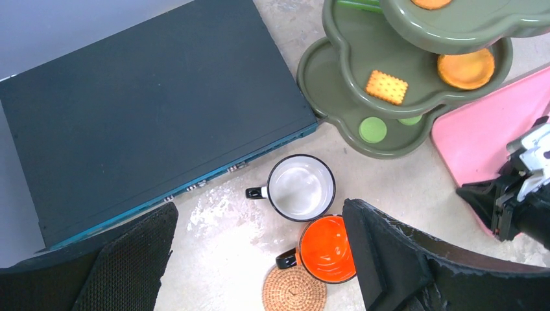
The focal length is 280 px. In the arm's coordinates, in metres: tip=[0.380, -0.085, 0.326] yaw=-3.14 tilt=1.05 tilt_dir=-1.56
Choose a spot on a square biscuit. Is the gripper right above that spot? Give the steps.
Square biscuit: at (386, 87)
Going straight down, the gripper lands at: (277, 216)
Gap right in the image ≈ 0.136 m
Gap up in the image ≈ 0.150 m
Image right, in the arm's axes = (cos(yaw), sin(yaw)) = (cos(-3.14), sin(-3.14)) = (-1.000, -0.002)
Image up, in the arm's axes = (-sin(yaw), cos(yaw)) = (0.002, -1.000)
Move = gap right × image right + gap up × image up = 0.136 × (-1.000, -0.002) + 0.150 × (0.002, -1.000) = (-0.136, -0.150) m
Goal = tip + move = (0.380, -0.085) + (-0.136, -0.150) = (0.244, -0.235) m
Length of the move = √((-0.136)² + (-0.150)²) = 0.202 m
Lined up (within 0.02 m)? 0.202 ≥ 0.02, so no
